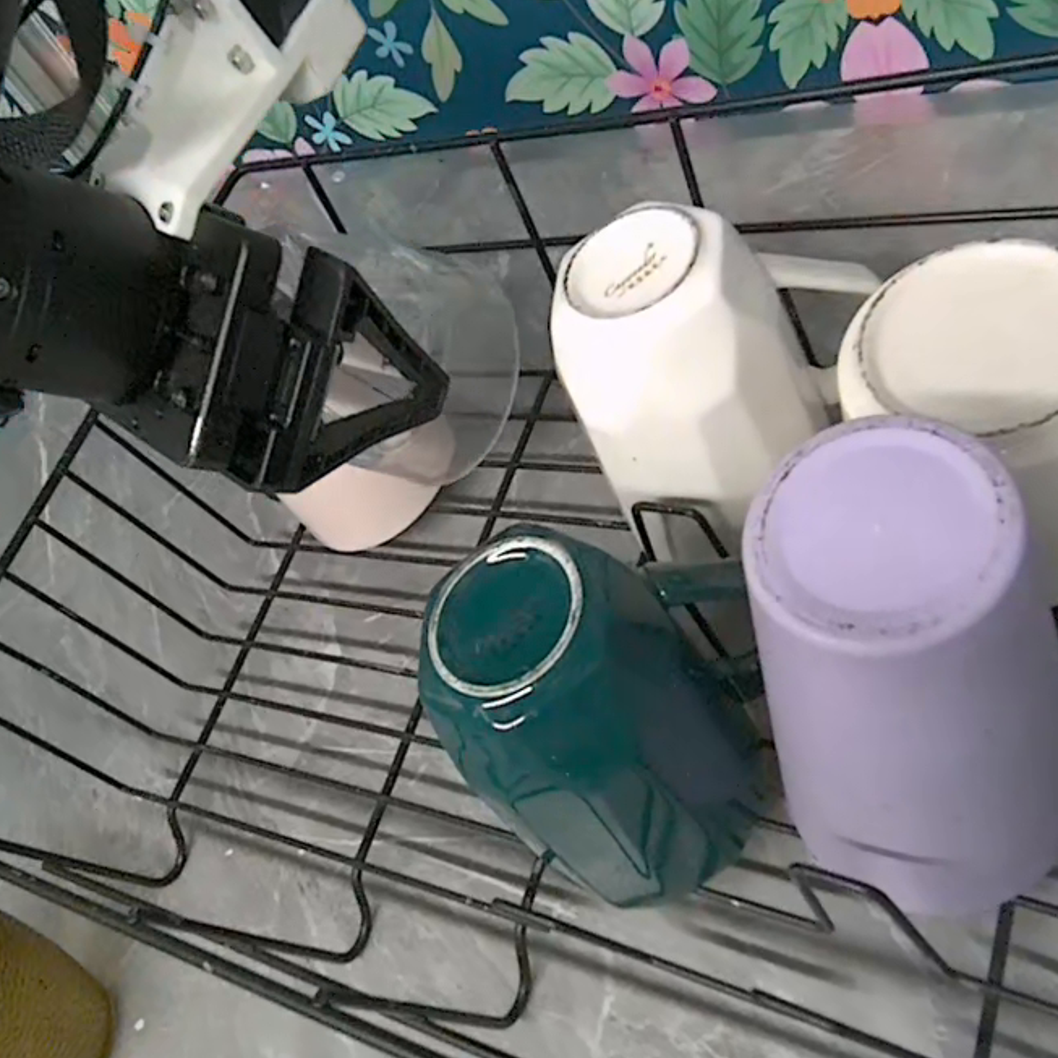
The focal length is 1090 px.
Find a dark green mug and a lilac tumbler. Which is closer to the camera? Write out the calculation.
Dark green mug: pixel (585, 713), depth: about 28.9 cm
Lilac tumbler: pixel (930, 747), depth: about 25.7 cm
Comparison: 25.7 < 28.9
Closer: lilac tumbler
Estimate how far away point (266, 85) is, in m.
0.31
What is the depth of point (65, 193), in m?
0.28
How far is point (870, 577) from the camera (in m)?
0.24
